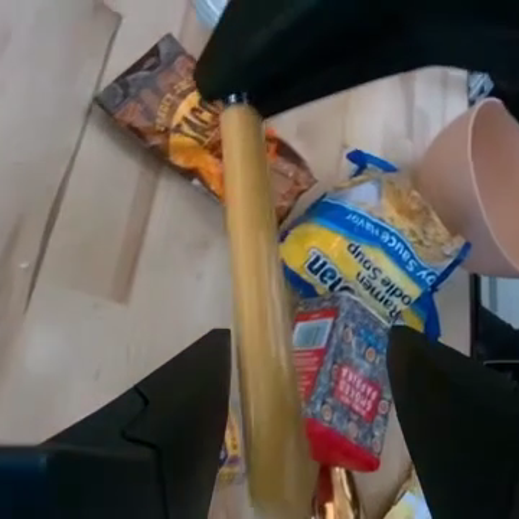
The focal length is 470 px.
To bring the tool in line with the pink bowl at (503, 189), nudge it right.
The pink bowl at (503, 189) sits 16.8 inches from the camera.
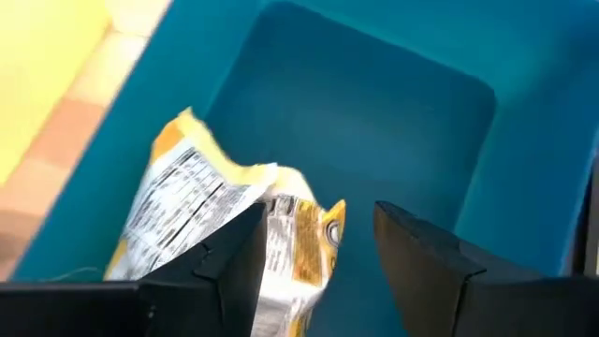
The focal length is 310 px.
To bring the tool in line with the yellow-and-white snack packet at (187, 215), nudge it left.
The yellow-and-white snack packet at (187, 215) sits 5.4 inches from the camera.
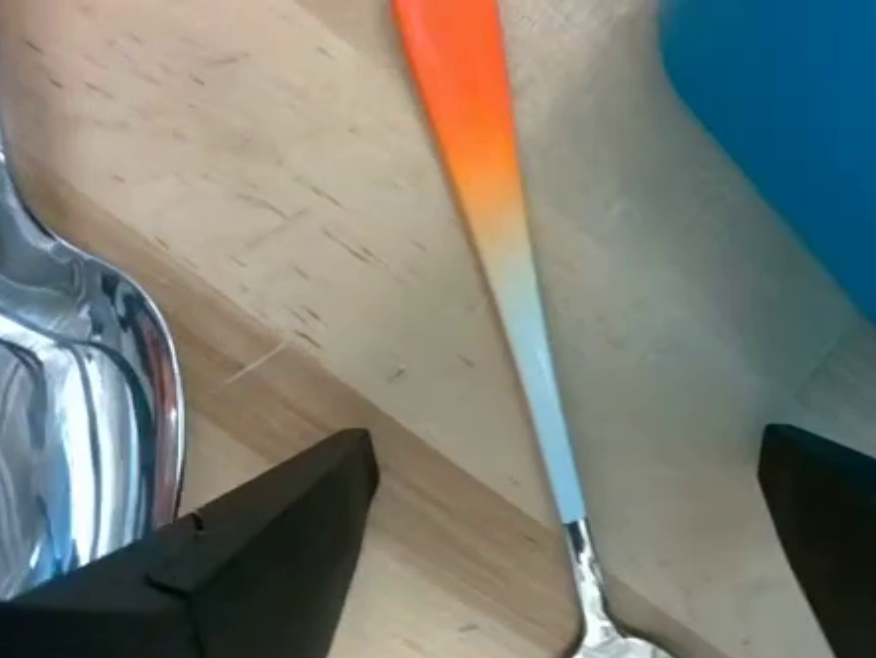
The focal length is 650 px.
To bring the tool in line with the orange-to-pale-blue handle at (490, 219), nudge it left.
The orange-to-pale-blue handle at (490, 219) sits 3.9 inches from the camera.
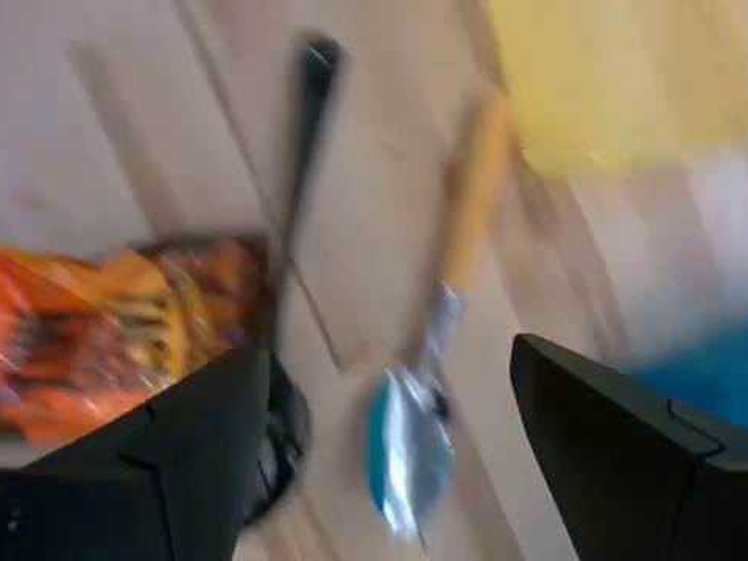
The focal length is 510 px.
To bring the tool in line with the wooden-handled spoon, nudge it right.
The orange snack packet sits 6.2 inches from the camera.
